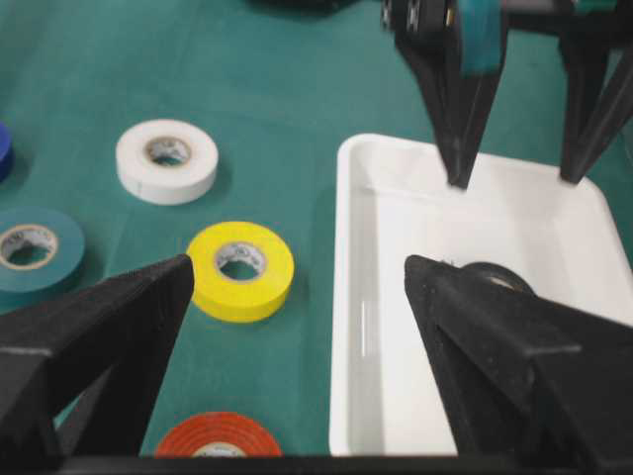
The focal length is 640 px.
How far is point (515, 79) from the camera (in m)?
0.688
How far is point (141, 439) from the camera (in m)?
0.124
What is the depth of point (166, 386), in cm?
39.0
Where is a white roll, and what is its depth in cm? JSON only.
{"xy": [165, 157], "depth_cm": 50.1}
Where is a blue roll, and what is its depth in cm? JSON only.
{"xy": [43, 242], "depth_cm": 42.7}
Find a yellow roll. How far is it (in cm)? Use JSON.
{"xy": [227, 299], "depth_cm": 41.7}
